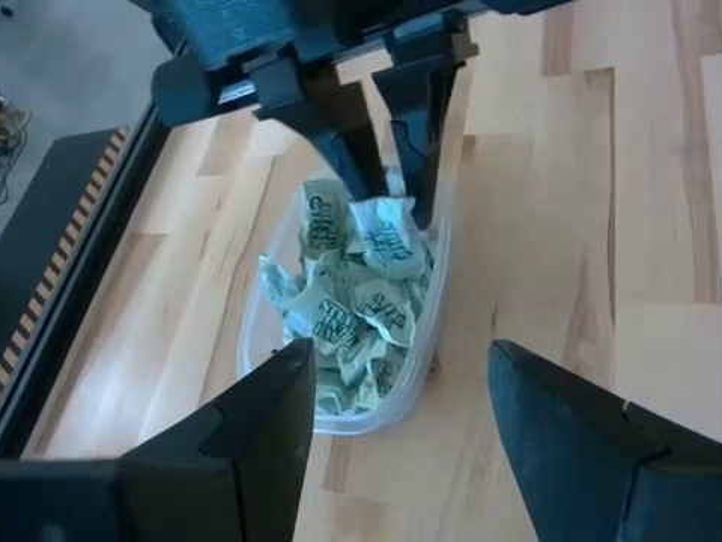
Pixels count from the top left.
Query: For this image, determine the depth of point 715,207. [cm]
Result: 23.7 centimeters
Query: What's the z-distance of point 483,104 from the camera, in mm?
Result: 321 millimeters
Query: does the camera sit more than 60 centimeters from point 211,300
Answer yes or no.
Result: no
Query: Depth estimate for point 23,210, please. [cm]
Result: 214.1 centimeters
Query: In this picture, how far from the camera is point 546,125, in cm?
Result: 29.5 centimeters
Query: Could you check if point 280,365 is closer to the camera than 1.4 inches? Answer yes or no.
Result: no
